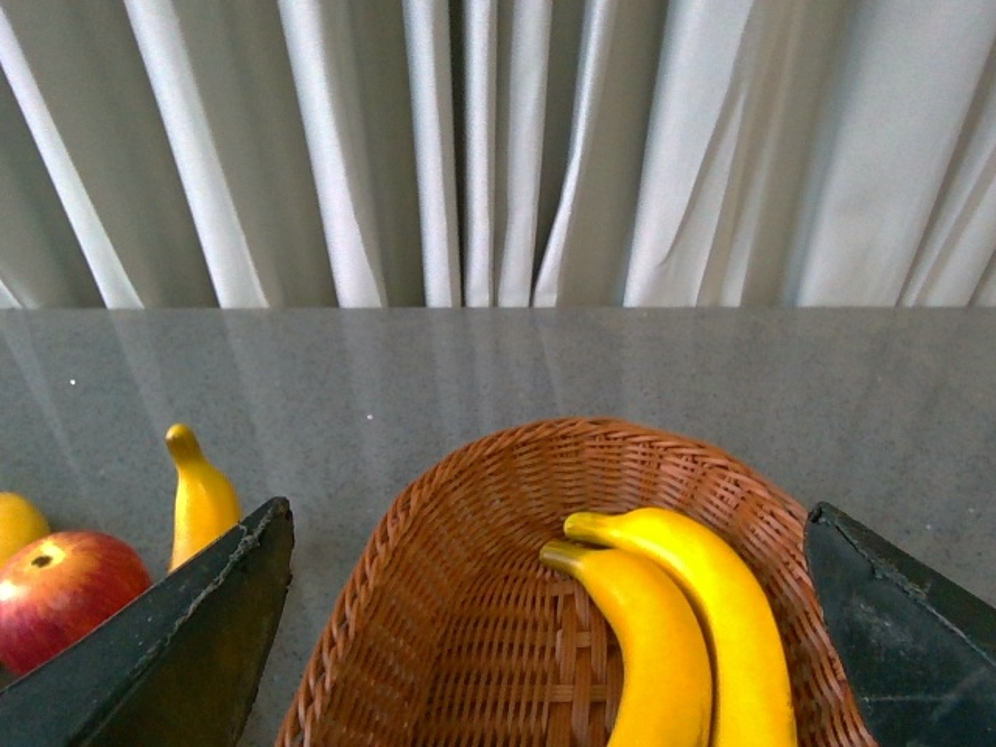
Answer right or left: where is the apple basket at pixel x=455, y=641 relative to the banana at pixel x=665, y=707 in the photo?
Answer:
Left
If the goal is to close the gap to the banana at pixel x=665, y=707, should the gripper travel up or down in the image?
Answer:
Down
